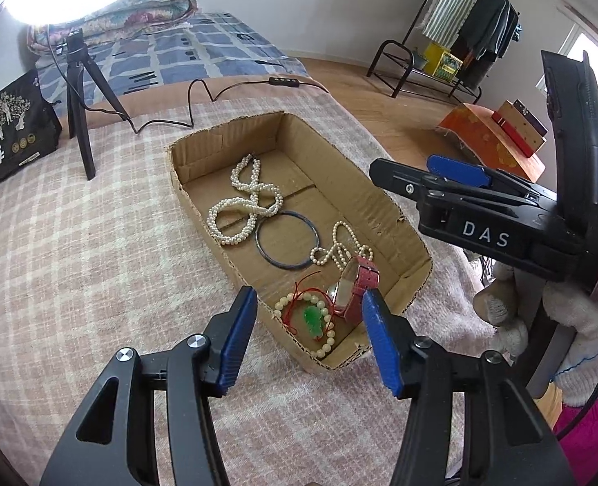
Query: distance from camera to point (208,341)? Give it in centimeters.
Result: Maybe 8.0 cm.
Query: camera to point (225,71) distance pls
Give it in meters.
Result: Somewhere near 0.477 m.
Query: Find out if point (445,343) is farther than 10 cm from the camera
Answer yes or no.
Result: Yes
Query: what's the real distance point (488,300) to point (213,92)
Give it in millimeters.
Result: About 497 mm, straight-line.
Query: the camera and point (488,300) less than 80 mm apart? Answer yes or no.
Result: No
